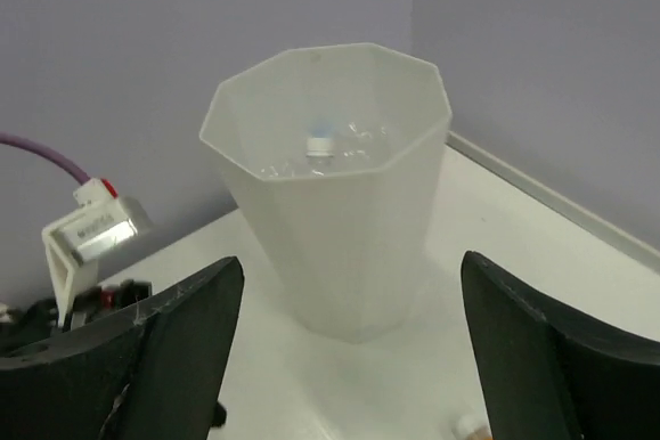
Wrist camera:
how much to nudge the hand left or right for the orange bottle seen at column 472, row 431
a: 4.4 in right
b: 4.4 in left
a
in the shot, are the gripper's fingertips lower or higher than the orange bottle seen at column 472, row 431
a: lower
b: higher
b
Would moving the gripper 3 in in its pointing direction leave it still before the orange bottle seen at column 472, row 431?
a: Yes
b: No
b
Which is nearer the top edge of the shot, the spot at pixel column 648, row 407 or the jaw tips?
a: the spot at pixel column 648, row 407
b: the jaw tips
b
